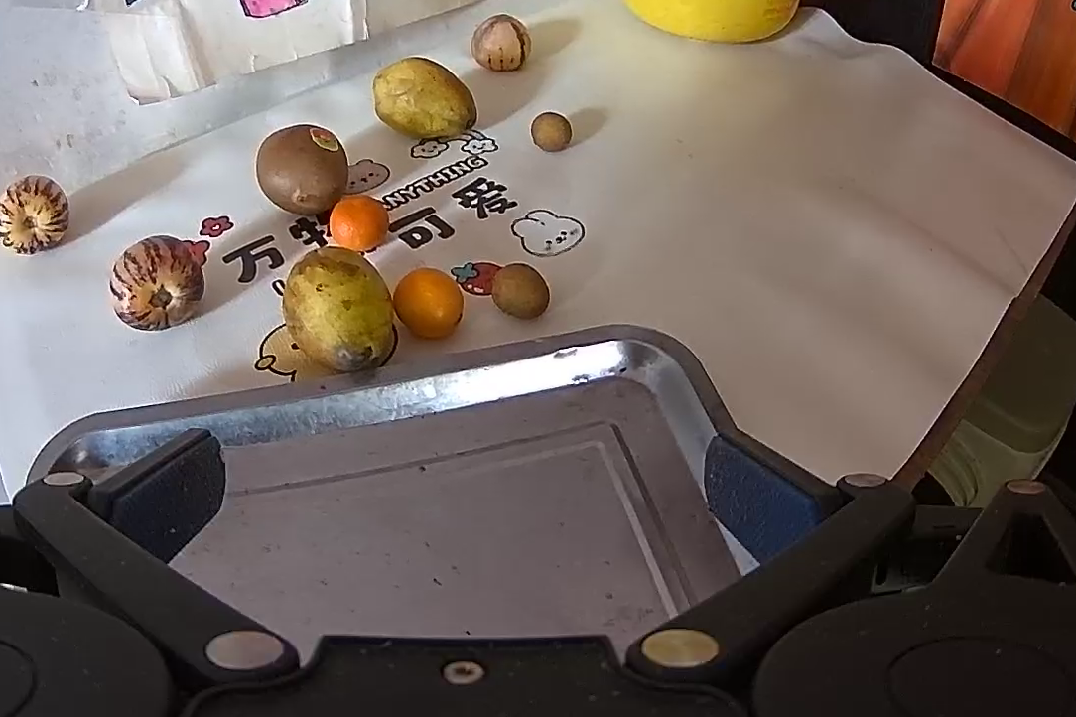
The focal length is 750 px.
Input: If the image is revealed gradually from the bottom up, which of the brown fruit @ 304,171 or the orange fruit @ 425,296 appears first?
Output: The orange fruit.
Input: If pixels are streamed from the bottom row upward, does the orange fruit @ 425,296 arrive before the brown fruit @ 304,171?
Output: Yes.
